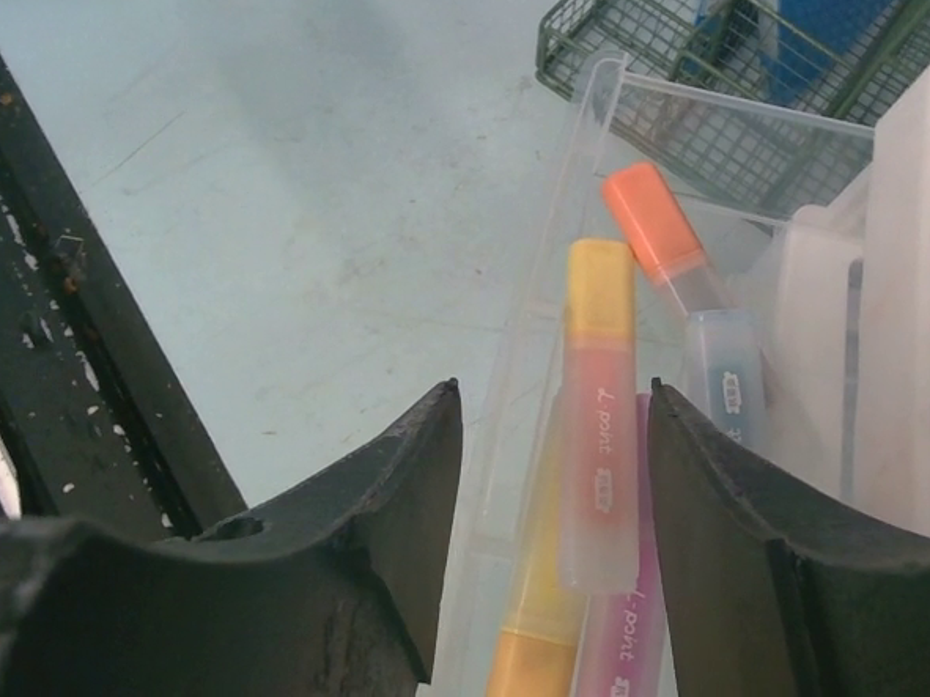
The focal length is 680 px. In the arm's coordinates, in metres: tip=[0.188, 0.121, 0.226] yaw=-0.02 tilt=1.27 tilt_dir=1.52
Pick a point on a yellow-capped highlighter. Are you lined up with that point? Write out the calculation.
Yellow-capped highlighter: pixel (600, 414)
Going straight down, the gripper lands at: (505, 507)
Offset right in the image ≈ 0.020 m
Offset up in the image ≈ 0.009 m
Image right, in the arm's axes = (cos(yaw), sin(yaw)) = (cos(-0.02), sin(-0.02)) = (1.000, -0.020)
Image up, in the arm's axes = (-sin(yaw), cos(yaw)) = (0.020, 1.000)
Move = offset right * image right + offset up * image up = 0.020 * (1.000, -0.020) + 0.009 * (0.020, 1.000) = (0.020, 0.009) m
Target = tip + move = (0.188, 0.121) + (0.020, 0.009) = (0.208, 0.130) m
Distance to move = sqrt(0.020^2 + 0.009^2) = 0.022 m
Lined up (within 0.02 m)? 0.022 >= 0.02, so no
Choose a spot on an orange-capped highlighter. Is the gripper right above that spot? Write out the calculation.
Orange-capped highlighter: pixel (652, 225)
Going straight down, the gripper lands at: (505, 507)
Offset right in the image ≈ 0.041 m
Offset up in the image ≈ 0.080 m
Image right, in the arm's axes = (cos(yaw), sin(yaw)) = (cos(-0.02), sin(-0.02)) = (1.000, -0.020)
Image up, in the arm's axes = (-sin(yaw), cos(yaw)) = (0.020, 1.000)
Move = offset right * image right + offset up * image up = 0.041 * (1.000, -0.020) + 0.080 * (0.020, 1.000) = (0.043, 0.079) m
Target = tip + move = (0.188, 0.121) + (0.043, 0.079) = (0.231, 0.200) m
Distance to move = sqrt(0.043^2 + 0.079^2) = 0.090 m
Lined up (within 0.02 m)? 0.090 >= 0.02, so no
